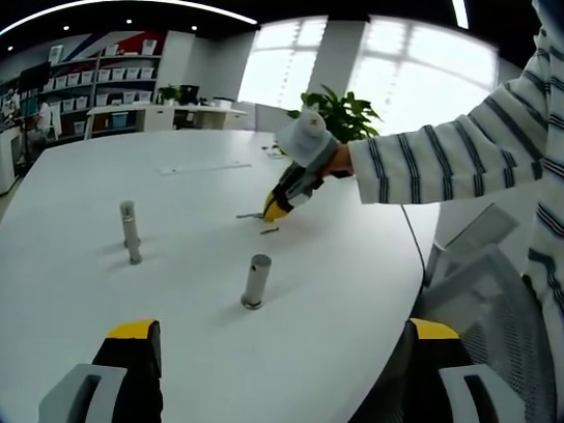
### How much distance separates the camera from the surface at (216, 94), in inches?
Around 183 inches.

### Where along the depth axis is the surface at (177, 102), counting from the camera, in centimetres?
301 centimetres from the camera.

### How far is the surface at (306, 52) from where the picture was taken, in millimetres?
2880 millimetres or so.

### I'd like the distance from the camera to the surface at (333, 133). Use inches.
Its depth is about 35 inches.

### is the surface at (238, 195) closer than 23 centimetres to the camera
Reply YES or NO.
NO.

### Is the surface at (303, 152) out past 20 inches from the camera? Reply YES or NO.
NO.

